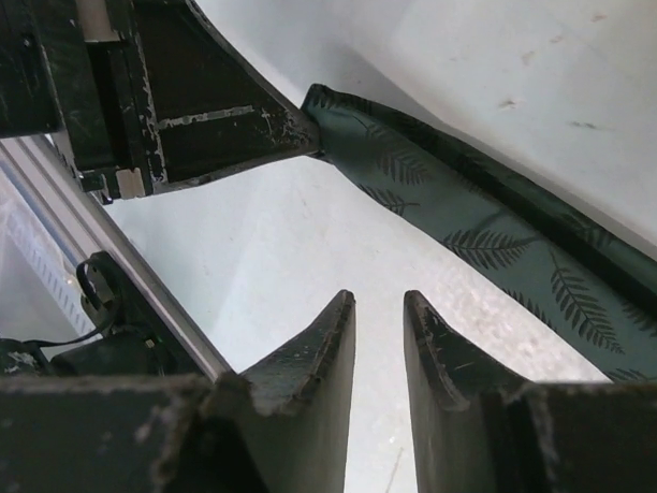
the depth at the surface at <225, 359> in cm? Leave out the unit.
34.0
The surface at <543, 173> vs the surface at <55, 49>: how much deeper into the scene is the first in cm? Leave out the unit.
4.7
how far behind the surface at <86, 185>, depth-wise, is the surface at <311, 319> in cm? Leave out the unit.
13.3
